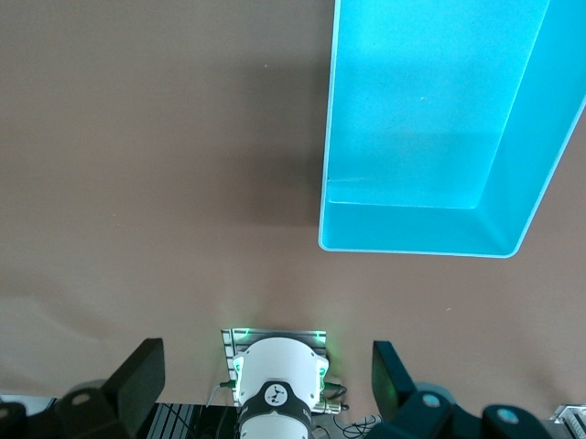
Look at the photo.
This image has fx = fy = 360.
How much should the claw move across and up or down to aim at the turquoise bin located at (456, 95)?
[A] left by 206 millimetres, then up by 179 millimetres
[B] left by 206 millimetres, then down by 179 millimetres
[C] right by 206 millimetres, then up by 179 millimetres
[D] right by 206 millimetres, then down by 179 millimetres

C

how far till the fingertips are even with the turquoise bin
[A] 412 millimetres
[B] 278 millimetres

B

